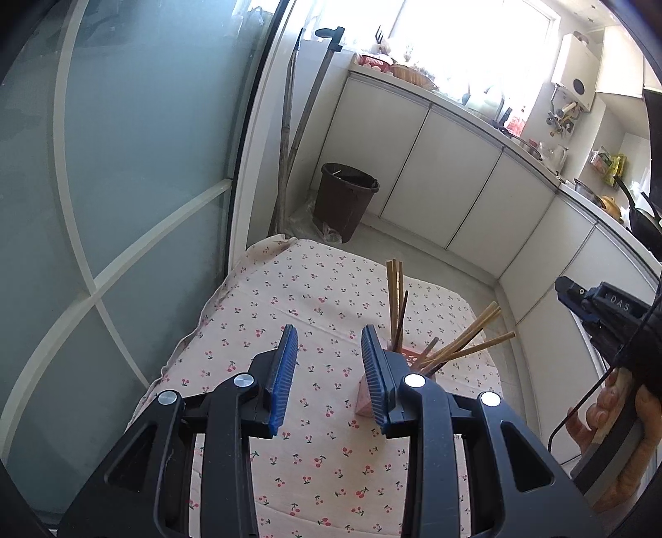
What's the distance from my viewpoint to the surface at (x=350, y=65)?
Answer: 87.8 centimeters
What's the distance from my viewpoint to the surface at (x=218, y=251)?
Answer: 42.0 centimeters
What's the distance from my viewpoint to the surface at (x=353, y=80)?
Answer: 93.2 centimeters
